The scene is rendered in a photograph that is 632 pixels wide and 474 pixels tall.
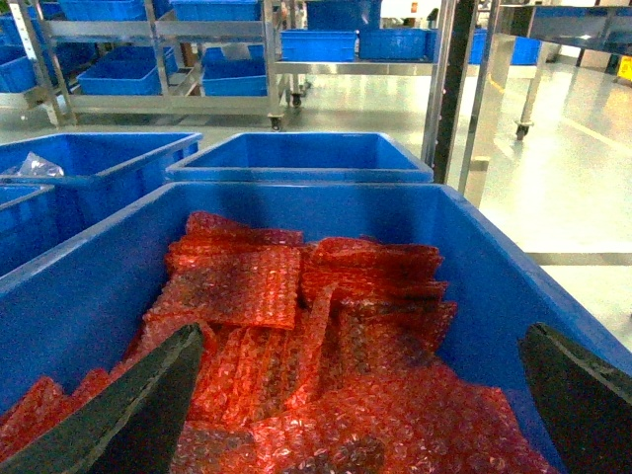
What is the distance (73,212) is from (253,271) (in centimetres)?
30.2

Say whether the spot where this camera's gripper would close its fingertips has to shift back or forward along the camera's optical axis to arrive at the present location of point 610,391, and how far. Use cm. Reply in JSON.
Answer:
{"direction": "back", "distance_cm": 2.6}

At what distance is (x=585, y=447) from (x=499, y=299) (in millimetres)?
226

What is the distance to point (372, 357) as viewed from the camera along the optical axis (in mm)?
325

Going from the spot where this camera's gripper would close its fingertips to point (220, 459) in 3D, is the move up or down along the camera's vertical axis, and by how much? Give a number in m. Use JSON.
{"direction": "down", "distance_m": 0.094}

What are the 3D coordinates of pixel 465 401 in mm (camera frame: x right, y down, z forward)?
(84, 93, 233)

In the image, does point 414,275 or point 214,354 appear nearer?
point 214,354

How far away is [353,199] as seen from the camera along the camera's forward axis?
1.615ft

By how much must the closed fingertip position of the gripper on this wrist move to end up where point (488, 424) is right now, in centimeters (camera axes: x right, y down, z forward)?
(8.2, 7.7, 11.7)

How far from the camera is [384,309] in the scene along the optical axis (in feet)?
1.269

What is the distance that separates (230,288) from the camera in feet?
1.230

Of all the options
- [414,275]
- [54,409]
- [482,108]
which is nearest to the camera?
[54,409]

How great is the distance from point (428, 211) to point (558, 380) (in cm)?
41.9

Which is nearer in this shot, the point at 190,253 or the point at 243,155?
the point at 190,253

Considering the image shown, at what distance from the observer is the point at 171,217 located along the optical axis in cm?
45.2

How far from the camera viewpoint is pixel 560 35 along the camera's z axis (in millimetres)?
540

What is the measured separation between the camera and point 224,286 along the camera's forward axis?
38.0 centimetres

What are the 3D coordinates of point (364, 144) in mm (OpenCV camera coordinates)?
(98, -236, 933)

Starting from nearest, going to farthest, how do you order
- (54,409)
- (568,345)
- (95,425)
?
(95,425) → (568,345) → (54,409)

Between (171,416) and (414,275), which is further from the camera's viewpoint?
(414,275)

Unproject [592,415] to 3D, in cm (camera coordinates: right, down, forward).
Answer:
(5.3, 3.4, 7.7)

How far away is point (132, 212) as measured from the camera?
14.76 inches

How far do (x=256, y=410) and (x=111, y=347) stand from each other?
156 mm

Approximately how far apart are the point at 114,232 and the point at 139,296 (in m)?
0.072

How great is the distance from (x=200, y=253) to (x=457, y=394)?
303mm

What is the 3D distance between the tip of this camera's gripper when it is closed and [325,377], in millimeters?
209

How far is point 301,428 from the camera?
0.230 meters
